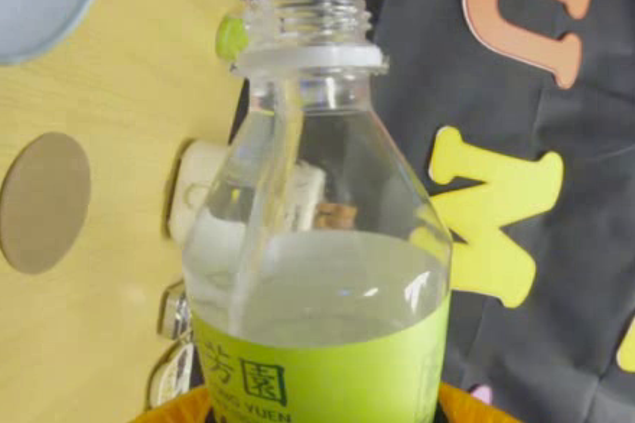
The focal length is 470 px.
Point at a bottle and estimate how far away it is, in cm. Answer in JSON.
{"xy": [316, 244], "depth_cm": 9.3}
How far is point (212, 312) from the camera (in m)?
0.094
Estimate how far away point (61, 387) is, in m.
0.387
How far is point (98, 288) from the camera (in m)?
0.474
